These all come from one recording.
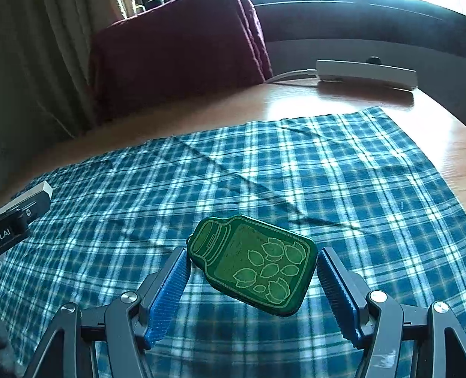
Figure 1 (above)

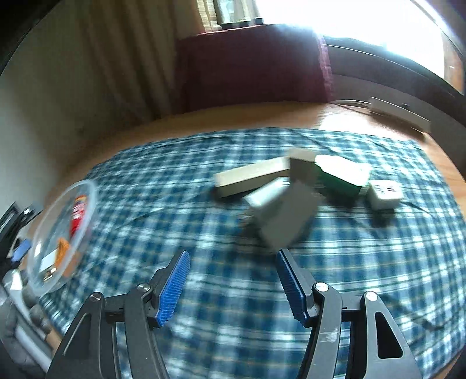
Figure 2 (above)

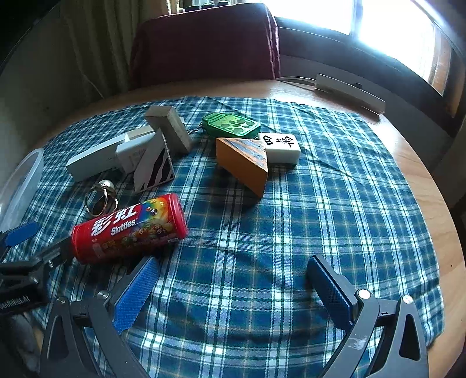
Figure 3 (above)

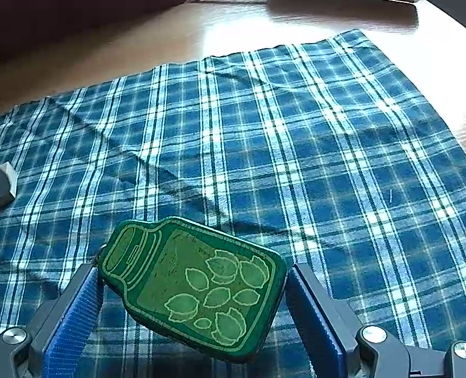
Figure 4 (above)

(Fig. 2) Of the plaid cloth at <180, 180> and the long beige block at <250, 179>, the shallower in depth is the long beige block.
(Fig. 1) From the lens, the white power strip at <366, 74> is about 0.310 meters away.
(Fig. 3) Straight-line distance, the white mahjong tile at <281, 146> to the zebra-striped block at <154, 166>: 0.114 meters.
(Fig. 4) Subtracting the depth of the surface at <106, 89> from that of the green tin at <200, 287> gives -0.155 meters.
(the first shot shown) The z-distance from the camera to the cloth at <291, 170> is 0.207 meters.
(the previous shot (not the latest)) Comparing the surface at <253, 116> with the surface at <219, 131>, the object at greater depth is the surface at <253, 116>.
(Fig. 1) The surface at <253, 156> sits 0.239 meters from the camera.
